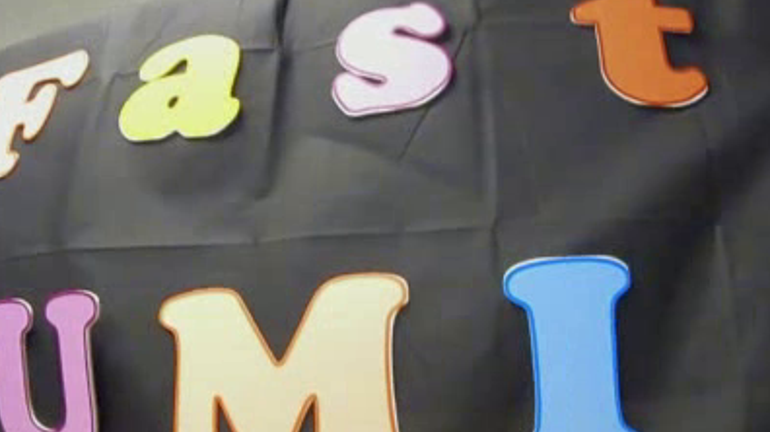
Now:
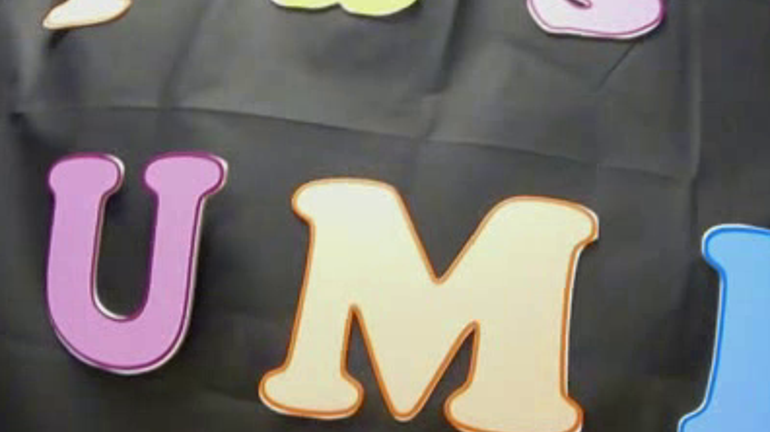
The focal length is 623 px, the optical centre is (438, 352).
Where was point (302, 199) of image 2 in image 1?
[165, 314]
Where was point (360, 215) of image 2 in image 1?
[210, 319]
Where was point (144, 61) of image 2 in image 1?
[34, 211]
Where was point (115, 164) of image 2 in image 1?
[24, 306]
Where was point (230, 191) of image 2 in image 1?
[108, 317]
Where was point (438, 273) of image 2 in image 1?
[278, 357]
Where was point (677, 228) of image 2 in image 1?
[483, 274]
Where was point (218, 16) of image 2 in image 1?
[85, 159]
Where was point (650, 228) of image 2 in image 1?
[458, 279]
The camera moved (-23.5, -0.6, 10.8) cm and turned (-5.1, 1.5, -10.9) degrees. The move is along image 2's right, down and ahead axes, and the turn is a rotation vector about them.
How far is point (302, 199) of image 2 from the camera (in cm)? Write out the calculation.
Same point in image 1: (165, 314)
Lens distortion: too large to triangulate
Depth ≈ 74.0 cm
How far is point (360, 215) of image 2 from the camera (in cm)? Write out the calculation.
Same point in image 1: (210, 319)
Lens distortion: too large to triangulate
Depth ≈ 73.7 cm
